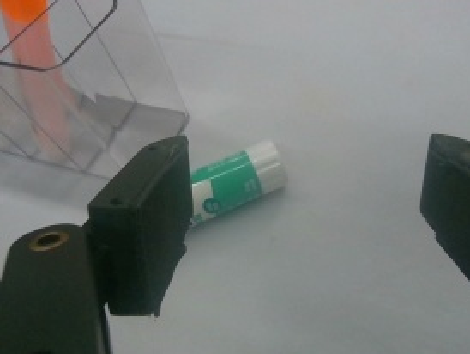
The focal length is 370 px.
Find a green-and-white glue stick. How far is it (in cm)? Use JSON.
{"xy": [239, 183], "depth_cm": 17.7}
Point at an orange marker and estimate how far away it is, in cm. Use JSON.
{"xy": [24, 18], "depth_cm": 17.1}
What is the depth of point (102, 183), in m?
0.212
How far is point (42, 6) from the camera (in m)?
0.173
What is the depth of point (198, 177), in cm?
17.7
